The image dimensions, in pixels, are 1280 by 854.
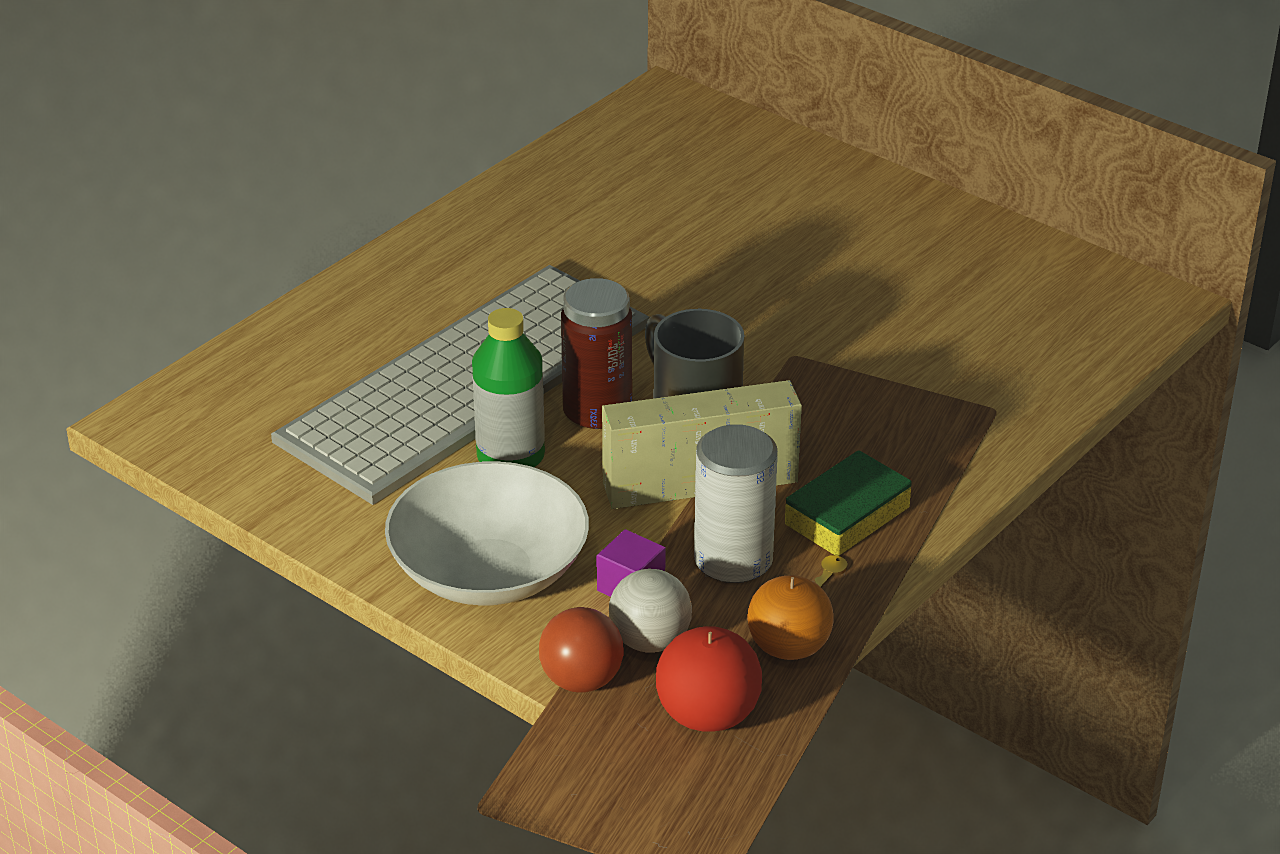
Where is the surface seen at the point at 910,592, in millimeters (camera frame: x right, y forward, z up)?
(224, 2085, -137)

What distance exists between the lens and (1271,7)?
437.3cm

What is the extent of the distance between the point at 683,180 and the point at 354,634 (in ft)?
2.716

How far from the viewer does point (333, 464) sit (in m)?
2.193

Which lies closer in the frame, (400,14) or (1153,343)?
(1153,343)

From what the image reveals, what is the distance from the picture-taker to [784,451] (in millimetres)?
2168

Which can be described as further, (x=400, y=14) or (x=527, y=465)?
(x=400, y=14)

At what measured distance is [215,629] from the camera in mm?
3110

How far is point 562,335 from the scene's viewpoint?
7.261 ft

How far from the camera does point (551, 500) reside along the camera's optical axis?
6.977 feet

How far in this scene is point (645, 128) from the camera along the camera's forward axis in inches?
104.94

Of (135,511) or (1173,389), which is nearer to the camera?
(1173,389)

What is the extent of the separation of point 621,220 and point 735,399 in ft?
1.420

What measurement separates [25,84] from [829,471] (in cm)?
239.8

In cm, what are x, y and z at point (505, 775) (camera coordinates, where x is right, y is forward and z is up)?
(-10.2, 191.5, -26.5)

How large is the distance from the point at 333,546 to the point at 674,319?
0.369 metres

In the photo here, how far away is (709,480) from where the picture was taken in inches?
79.86

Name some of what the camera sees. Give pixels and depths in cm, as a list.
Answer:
- mug [695, 352]: 227.5 cm
- bottle [508, 393]: 215.2 cm
